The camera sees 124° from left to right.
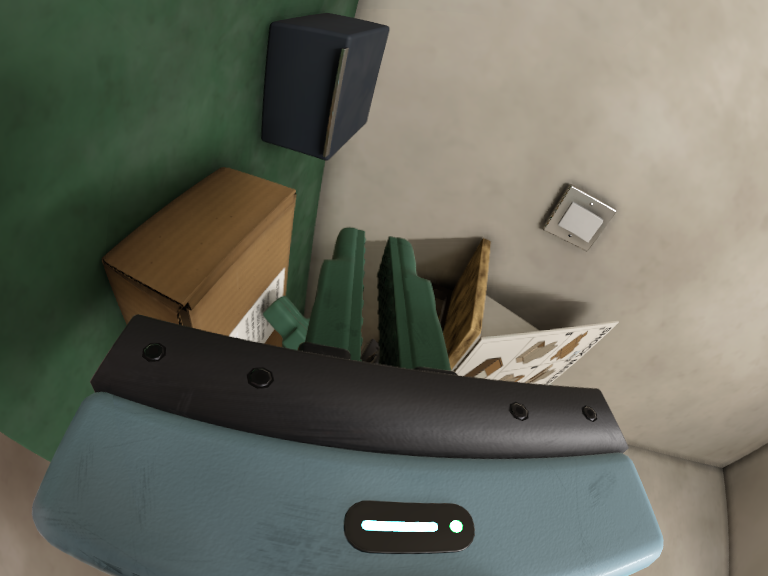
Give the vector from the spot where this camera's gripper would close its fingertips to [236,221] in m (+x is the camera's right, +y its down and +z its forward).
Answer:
(-0.094, -0.029, 0.070)

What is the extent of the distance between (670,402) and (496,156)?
0.787 m

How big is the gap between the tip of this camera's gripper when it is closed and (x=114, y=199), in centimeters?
16.0

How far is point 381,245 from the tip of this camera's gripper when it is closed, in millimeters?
473

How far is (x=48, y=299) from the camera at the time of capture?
0.133 metres

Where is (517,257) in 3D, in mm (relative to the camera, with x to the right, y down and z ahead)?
(219, -50, 554)

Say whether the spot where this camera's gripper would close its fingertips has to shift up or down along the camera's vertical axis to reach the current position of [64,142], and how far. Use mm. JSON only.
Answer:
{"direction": "up", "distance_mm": 55}

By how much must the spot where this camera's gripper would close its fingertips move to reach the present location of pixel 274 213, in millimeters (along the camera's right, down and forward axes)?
(-73, -38, 90)

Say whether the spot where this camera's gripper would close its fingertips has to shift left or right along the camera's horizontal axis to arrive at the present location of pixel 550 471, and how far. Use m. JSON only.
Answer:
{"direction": "right", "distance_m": 0.036}

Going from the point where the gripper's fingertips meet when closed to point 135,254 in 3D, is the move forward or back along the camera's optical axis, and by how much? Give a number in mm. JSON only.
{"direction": "forward", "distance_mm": 26}

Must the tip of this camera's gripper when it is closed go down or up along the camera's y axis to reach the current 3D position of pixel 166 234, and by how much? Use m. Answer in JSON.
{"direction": "up", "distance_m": 0.019}

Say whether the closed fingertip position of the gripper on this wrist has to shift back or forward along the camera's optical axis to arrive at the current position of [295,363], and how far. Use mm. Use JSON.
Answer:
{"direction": "back", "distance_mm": 89}

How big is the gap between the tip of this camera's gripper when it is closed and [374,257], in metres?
0.495

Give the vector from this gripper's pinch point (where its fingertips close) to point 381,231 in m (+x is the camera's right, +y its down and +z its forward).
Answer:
(0.001, -0.081, 0.449)

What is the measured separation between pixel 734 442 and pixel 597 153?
1.212m

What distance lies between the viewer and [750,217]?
34.3 cm

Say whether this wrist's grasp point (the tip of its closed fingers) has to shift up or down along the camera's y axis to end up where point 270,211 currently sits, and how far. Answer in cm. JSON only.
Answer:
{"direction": "up", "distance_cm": 3.9}

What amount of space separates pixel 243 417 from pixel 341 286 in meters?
0.061

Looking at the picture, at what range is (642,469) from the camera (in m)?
0.797

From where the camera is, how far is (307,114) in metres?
0.278
